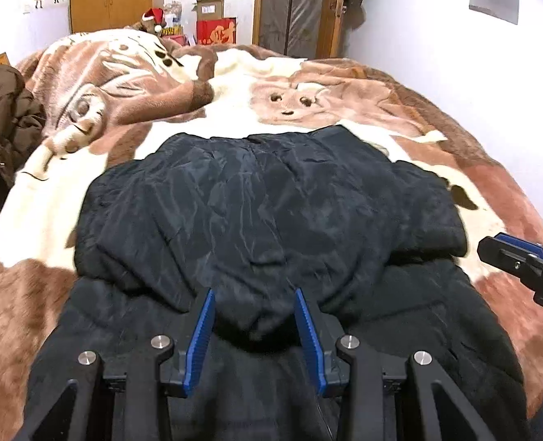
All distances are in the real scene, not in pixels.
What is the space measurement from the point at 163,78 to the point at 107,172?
0.439 meters

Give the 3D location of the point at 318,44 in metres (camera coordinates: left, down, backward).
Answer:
(-0.611, -2.135, -2.491)

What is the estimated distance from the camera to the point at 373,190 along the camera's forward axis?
10.04 inches

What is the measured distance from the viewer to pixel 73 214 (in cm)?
29.8

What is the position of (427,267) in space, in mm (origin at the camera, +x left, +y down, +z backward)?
(-190, 54, -259)

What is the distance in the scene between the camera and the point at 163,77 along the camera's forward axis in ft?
1.854

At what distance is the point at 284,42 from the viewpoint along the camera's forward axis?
8.264ft

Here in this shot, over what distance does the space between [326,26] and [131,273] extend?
280.6 cm

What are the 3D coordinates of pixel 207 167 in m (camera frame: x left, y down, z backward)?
(0.068, -0.057, -0.258)

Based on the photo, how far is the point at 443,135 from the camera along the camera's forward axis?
547 millimetres

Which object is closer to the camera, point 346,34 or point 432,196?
point 432,196

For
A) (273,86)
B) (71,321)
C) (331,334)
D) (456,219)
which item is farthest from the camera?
(273,86)

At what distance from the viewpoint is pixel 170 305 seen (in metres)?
0.198

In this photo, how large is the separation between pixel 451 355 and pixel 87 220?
16.50 inches

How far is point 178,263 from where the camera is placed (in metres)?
0.203

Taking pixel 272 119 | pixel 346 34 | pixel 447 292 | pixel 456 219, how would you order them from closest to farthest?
pixel 447 292
pixel 456 219
pixel 272 119
pixel 346 34

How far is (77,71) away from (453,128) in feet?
3.493

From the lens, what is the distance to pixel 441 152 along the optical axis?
49.6 centimetres

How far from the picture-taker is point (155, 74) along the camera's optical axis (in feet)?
1.721

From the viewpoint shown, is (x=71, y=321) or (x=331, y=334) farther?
(x=71, y=321)

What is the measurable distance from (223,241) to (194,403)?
0.447ft

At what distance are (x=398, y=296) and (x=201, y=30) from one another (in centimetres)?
272.7

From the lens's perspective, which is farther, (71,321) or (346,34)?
(346,34)
